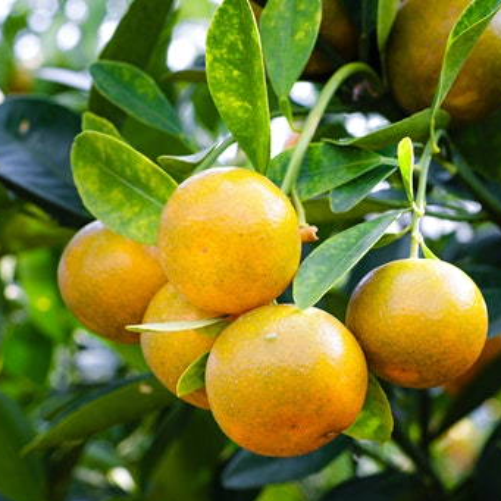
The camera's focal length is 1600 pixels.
Can I get the width of the orange at pixel (285, 379)? Tell me briefly.

It's about 1.7 in across.

